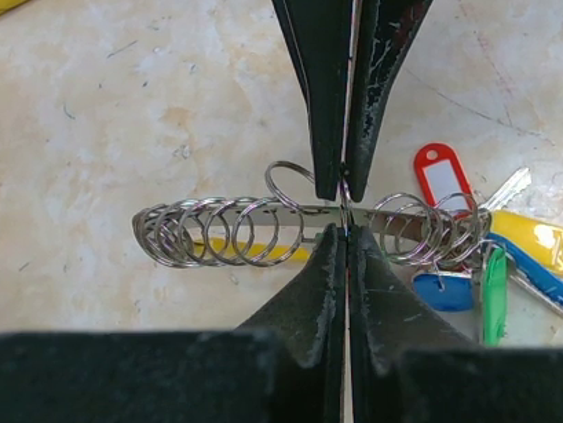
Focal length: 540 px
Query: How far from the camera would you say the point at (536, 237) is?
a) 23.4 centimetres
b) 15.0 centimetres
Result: a)
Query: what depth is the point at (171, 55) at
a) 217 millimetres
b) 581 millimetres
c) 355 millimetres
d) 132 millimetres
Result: c)
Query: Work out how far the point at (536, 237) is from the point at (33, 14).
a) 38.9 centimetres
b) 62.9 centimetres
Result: a)
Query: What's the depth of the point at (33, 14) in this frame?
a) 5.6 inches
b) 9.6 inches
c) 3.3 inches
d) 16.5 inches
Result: d)
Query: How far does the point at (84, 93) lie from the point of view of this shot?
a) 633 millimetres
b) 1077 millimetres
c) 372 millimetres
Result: c)
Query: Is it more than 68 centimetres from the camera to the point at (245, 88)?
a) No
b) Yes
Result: a)
